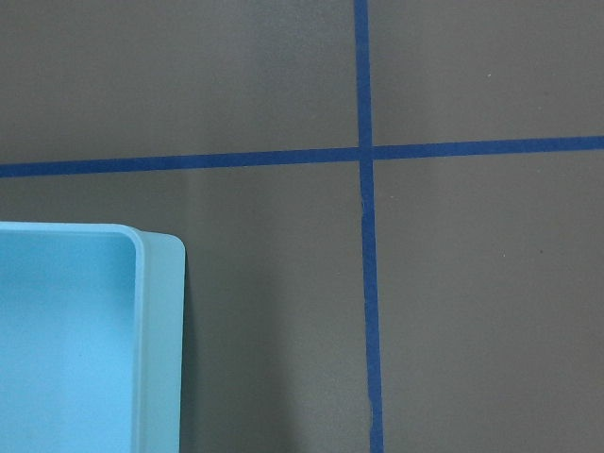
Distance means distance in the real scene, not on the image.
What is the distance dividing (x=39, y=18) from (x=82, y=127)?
0.094 meters

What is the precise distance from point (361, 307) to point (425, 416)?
0.096 m

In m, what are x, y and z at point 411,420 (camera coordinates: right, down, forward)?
(0.083, 0.149, 0.330)

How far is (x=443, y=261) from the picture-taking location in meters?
0.329

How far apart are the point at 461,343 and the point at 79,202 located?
31.3 centimetres

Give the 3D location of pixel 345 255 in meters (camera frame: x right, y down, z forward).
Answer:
(0.033, 0.023, 0.332)

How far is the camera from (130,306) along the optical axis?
1.099 ft

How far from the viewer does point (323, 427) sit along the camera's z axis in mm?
332

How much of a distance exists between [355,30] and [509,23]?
11.6 centimetres

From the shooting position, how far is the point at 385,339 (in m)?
0.331

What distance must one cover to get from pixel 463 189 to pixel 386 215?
0.201 ft

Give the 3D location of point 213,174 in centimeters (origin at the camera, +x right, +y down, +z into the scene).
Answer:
(-6.8, -3.9, 33.5)

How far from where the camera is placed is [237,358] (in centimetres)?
33.4

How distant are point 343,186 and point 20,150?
254 mm

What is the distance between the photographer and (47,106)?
0.339 meters

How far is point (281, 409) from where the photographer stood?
1.093 feet

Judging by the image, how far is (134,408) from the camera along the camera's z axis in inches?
9.16

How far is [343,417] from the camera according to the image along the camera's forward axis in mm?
332
